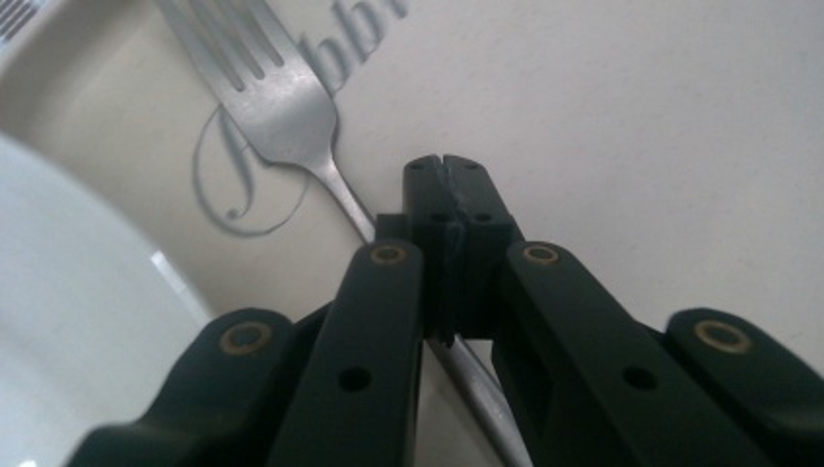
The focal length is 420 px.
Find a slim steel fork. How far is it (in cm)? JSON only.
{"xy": [276, 102], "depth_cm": 10.8}
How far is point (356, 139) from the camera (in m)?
0.110
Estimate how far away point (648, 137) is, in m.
0.115
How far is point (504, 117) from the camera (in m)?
0.113
